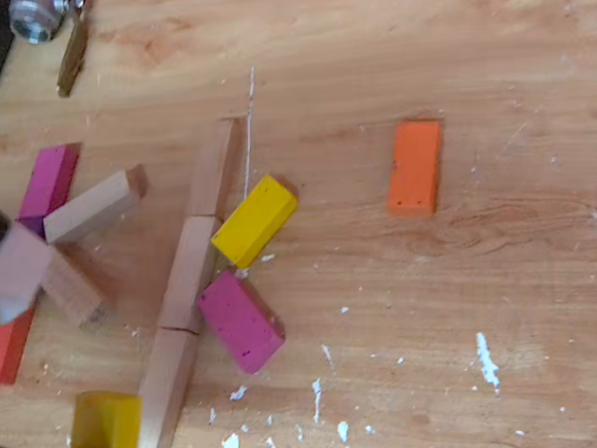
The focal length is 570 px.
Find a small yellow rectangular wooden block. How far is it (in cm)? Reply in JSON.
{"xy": [263, 210], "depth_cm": 39.9}
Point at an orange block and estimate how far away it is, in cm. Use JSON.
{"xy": [415, 167], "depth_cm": 37.9}
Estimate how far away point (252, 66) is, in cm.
48.4
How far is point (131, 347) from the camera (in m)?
0.397
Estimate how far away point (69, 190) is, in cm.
48.0
